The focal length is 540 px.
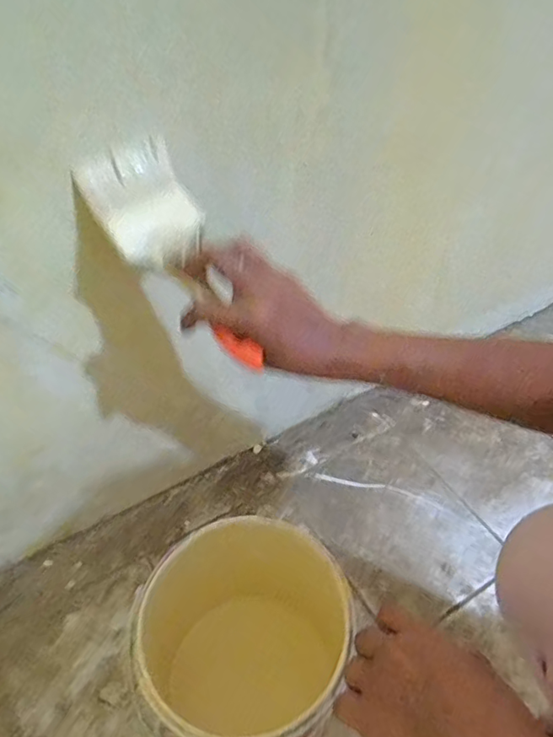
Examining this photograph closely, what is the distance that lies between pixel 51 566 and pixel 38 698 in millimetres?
140

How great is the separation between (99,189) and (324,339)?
0.212m

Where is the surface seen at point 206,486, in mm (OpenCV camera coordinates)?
(-96, 161, 733)

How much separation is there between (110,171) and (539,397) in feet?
1.210

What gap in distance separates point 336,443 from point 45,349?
0.442 m

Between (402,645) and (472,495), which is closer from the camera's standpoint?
(402,645)

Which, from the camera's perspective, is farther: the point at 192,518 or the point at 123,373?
the point at 192,518

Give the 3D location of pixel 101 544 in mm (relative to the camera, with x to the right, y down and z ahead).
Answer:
(-219, 220, 670)

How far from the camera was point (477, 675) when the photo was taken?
0.256 m

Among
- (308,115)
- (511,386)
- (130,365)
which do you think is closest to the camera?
(511,386)

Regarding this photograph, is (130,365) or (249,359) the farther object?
(130,365)

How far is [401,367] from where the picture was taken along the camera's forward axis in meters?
0.407

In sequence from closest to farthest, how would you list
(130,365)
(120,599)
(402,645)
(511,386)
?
(402,645) → (511,386) → (130,365) → (120,599)

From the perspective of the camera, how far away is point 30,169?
397 mm

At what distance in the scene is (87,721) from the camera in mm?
539

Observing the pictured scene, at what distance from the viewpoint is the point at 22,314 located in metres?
0.467

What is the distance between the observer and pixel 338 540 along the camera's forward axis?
680mm

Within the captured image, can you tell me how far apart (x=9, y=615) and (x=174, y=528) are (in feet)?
0.669

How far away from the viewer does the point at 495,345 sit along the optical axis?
1.337ft

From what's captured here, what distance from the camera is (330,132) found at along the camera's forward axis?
1.670 feet

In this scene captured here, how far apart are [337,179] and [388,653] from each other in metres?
0.441

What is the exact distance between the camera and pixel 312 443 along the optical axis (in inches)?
31.14

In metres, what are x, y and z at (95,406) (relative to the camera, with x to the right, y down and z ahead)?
(-0.197, 0.042, 0.583)
